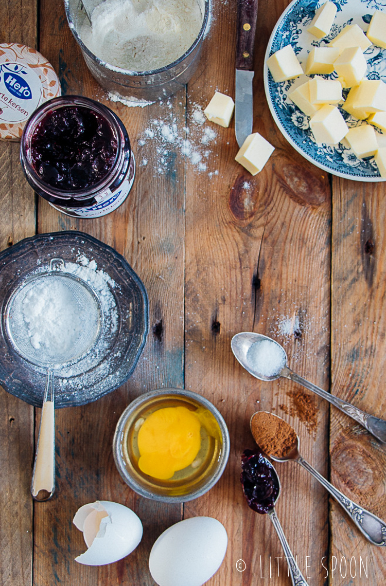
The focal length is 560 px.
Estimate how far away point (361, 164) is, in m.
0.415
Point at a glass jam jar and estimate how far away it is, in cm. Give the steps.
Location: (78, 156)
Edges: (44, 104), (112, 210)
Span in pixels = √((112 − 44)² + (210 − 104)²) = 126 px
Actual span ≈ 8.2 cm
Distance = focal length × actual span ÷ span in pixels = 560 × 8.2 ÷ 126 = 36.4 cm
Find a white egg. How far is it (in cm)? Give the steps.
Location: (107, 532)
Edges: (80, 563), (128, 508)
Span in pixels = √((128 − 80)² + (563 − 508)²) = 73 px
Actual span ≈ 5.1 cm
Distance = focal length × actual span ÷ span in pixels = 560 × 5.1 ÷ 73 = 39.1 cm
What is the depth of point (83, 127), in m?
0.366
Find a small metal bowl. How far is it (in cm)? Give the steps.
Location: (187, 476)
Edges: (116, 429), (225, 464)
Span in pixels = √((225 − 116)² + (464 − 429)²) = 114 px
Actual span ≈ 8.2 cm
Distance = focal length × actual span ÷ span in pixels = 560 × 8.2 ÷ 114 = 40.3 cm
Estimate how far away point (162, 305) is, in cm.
42.8
